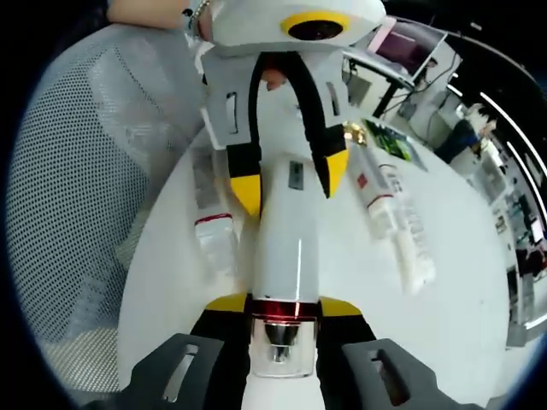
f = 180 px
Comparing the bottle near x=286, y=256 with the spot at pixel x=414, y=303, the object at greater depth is the spot at pixel x=414, y=303.
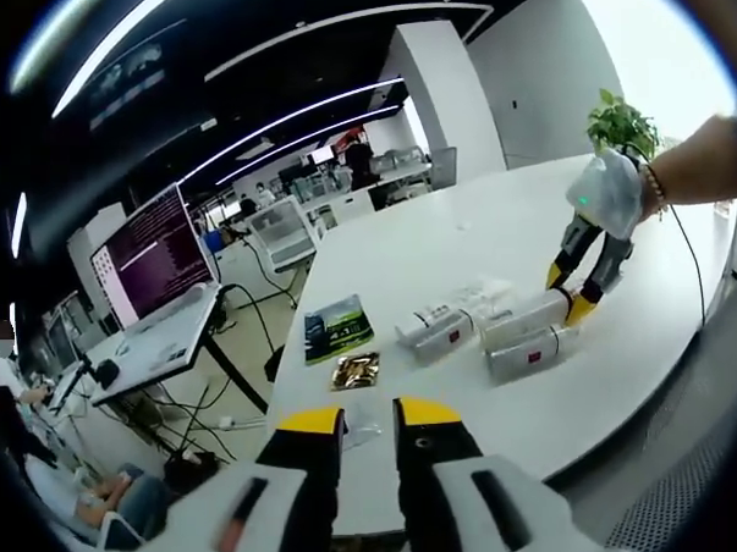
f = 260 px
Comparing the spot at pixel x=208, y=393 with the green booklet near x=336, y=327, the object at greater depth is the spot at pixel x=208, y=393.
